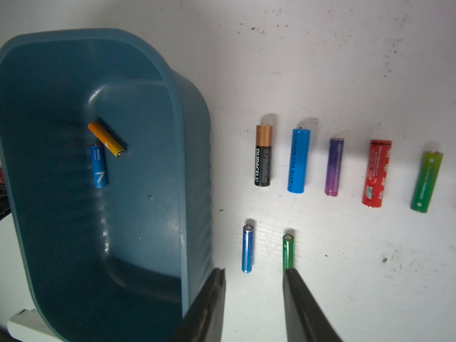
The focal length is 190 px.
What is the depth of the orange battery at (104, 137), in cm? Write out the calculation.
Physical size ≈ 4.3 cm
Edges: (90, 123), (122, 154)
Size in the image = √((122 − 90)² + (154 − 123)²) = 45 px
Distance from the camera = focal length × physical size / size in the image = 190 × 4.3 / 45 = 18.2 cm
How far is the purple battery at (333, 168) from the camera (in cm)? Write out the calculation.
Physical size ≈ 4.3 cm
Edges: (331, 195), (337, 138)
Size in the image = √((337 − 331)² + (195 − 138)²) = 57 px
Distance from the camera = focal length × physical size / size in the image = 190 × 4.3 / 57 = 14.3 cm
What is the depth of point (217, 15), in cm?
15.6
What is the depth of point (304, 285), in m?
0.08
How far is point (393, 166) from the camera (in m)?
0.15
